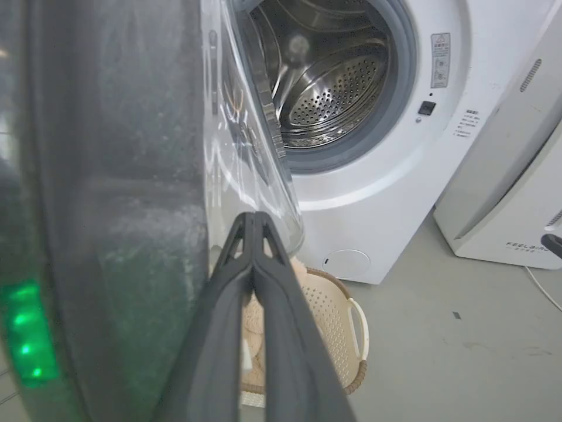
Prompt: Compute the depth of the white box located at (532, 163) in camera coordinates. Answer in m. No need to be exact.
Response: 0.72 meters from the camera.

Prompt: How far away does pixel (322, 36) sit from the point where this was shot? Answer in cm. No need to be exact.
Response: I'd estimate 71 centimeters.

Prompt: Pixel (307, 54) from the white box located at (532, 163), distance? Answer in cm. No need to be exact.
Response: About 63 centimeters apart.

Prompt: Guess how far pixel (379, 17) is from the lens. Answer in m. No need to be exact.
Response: The depth is 0.42 meters.

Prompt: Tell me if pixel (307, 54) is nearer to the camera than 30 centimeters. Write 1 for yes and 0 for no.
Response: 0

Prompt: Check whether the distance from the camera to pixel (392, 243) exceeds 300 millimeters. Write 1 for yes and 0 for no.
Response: 1

